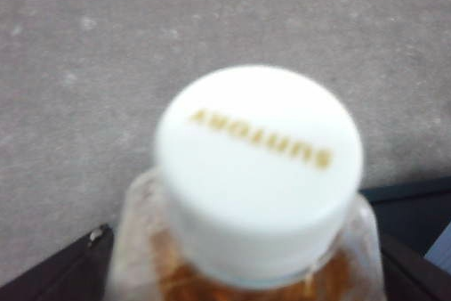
How far to the left or right of where the gripper is pointing is the white ribbed cap? In centimeters, please.
right: 0.3 centimeters
Up or down from the gripper's aim in the wrist cam: how far to the white ribbed cap?
(A) up: 4.7 centimeters (B) down: 4.7 centimeters
A
How far do I need to slide sideways to line up with the bottle? In centimeters, please.
right: 0.1 centimeters
